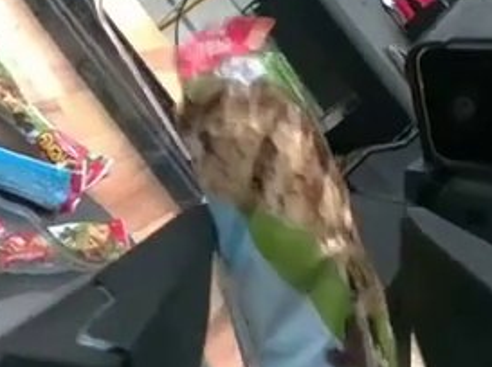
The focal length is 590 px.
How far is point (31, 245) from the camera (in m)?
0.338
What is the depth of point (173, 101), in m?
0.590
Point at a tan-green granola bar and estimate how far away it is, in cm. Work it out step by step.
Position in the image: (276, 189)
Endpoints: (219, 254), (350, 217)
Size in the image = √((350 - 219)² + (254 - 217)²) = 136 px
Physical size ≈ 2.5 cm
Depth = focal length · physical size / size in the image = 590 · 2.5 / 136 = 10.8 cm
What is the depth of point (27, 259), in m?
0.336
